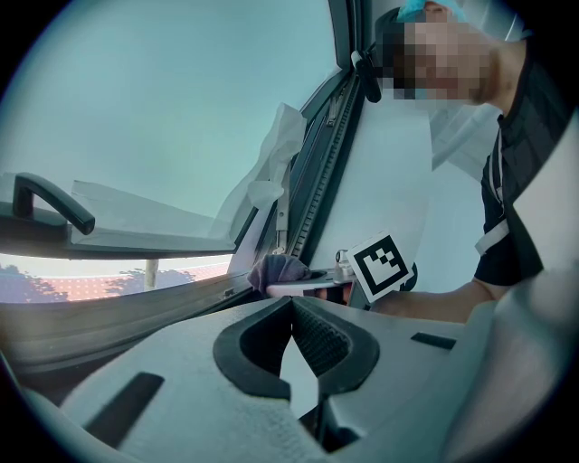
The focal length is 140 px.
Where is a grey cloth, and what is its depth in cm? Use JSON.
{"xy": [276, 268], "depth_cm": 20.1}
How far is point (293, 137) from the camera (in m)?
0.29
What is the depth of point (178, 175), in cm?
17.7
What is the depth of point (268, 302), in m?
0.09
